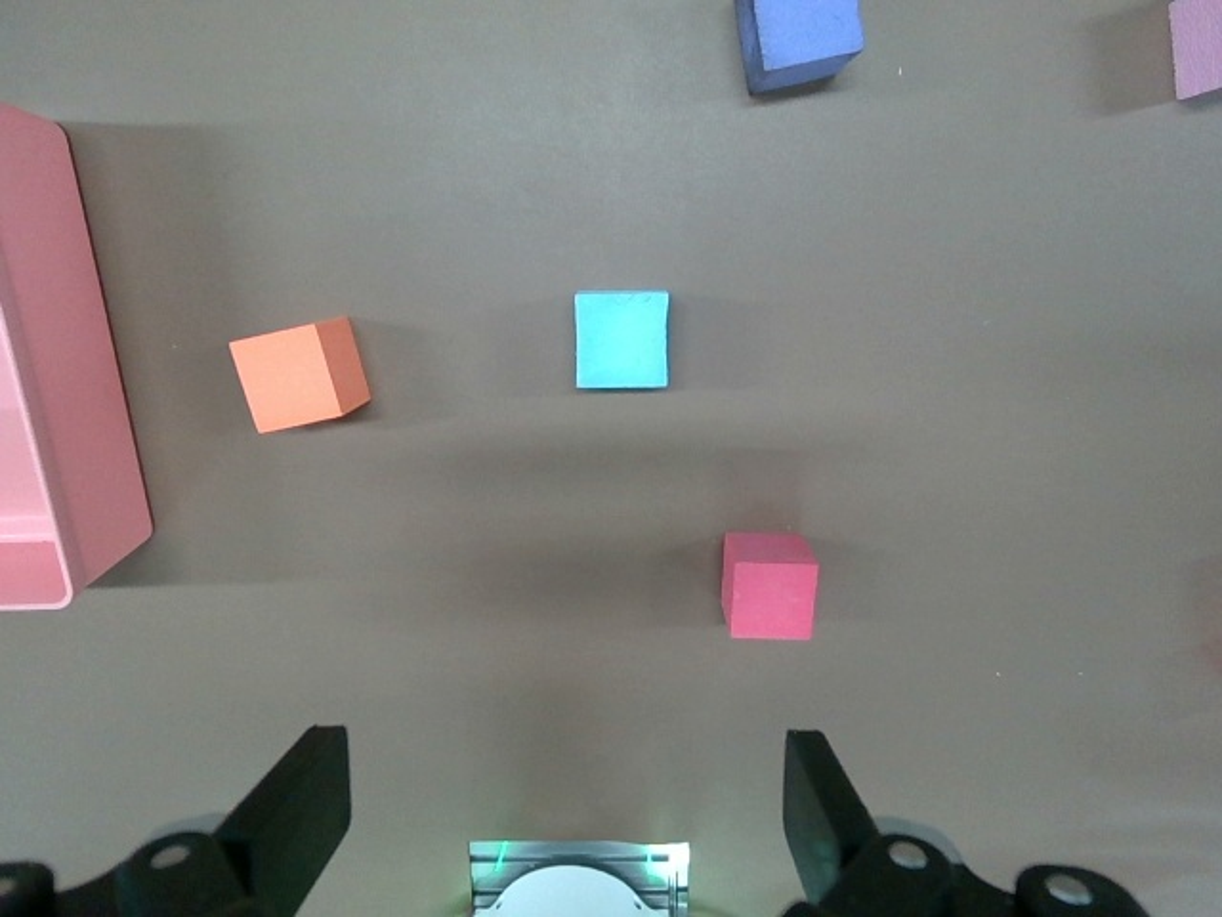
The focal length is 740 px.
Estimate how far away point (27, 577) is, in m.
0.520
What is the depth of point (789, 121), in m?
0.491
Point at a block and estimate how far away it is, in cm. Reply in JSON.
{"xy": [302, 373], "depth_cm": 47.6}
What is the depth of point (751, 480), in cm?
55.7
